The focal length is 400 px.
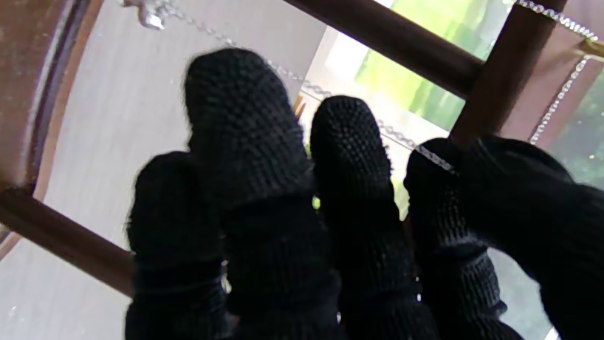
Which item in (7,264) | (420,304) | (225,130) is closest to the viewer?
(225,130)

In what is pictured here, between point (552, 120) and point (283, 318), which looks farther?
point (552, 120)

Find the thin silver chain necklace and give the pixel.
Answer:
(407, 136)

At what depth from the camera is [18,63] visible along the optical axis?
16.6 cm

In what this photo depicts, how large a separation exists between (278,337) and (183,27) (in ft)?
0.718

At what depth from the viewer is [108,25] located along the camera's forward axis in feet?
0.673

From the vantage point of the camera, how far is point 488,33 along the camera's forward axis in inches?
18.47

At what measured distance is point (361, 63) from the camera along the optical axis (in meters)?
0.482

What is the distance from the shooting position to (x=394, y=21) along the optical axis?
13.2 cm

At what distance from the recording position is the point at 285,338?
0.243 ft

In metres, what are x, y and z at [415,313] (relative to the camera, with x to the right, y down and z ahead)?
(0.027, 0.035, 0.094)

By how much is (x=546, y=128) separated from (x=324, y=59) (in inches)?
15.42

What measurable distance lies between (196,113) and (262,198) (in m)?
0.020

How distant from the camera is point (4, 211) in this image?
189 millimetres

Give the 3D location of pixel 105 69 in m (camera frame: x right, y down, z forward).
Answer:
(-0.095, -0.049, 0.218)

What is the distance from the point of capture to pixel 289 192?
76mm

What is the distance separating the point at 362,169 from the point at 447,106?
0.419m

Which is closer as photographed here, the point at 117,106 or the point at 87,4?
the point at 87,4
